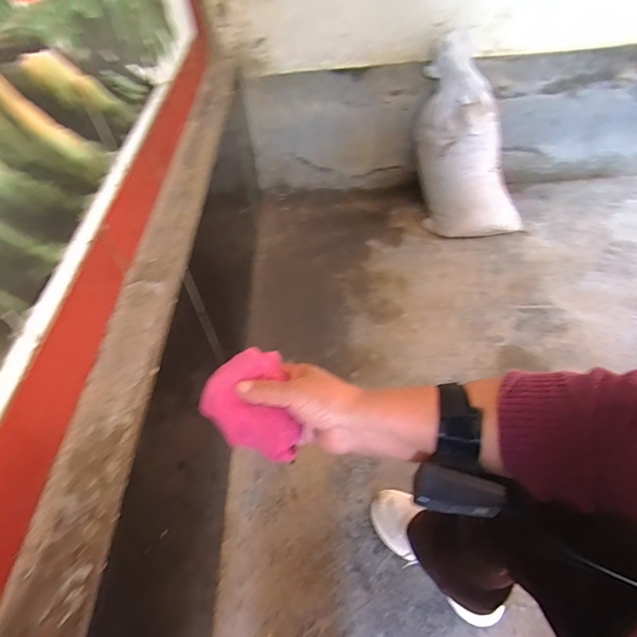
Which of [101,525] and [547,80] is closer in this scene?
[101,525]

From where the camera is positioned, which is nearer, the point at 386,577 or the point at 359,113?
the point at 386,577

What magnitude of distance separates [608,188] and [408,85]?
2.473 ft

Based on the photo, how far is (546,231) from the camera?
1217 mm

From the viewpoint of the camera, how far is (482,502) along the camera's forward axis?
0.319 metres

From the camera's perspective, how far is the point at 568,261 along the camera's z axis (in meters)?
1.133

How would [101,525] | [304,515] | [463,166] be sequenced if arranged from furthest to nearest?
[463,166] → [304,515] → [101,525]

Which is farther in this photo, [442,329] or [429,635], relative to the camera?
[442,329]

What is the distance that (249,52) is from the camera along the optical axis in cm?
104.5

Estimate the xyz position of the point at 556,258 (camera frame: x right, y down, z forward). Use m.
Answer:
(0.672, -0.170, 1.141)

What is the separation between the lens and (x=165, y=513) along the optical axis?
2.450 ft

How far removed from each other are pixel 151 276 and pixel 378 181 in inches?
38.26

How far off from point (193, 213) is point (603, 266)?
107.8cm

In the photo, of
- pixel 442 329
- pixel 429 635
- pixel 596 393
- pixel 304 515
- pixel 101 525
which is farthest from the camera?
pixel 442 329

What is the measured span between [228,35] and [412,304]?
0.849 m

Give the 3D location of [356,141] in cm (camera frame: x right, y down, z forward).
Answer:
(11.7, -54.7, 125.0)

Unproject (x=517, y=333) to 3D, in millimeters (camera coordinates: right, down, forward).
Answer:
(492, 38, 1000)

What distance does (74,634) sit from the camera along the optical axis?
1.048 ft

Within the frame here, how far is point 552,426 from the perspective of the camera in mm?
312

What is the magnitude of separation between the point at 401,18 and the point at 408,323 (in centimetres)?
76.3

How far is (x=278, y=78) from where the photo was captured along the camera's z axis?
1097 mm

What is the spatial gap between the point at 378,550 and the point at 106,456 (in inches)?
20.86

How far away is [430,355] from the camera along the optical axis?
98.0 cm
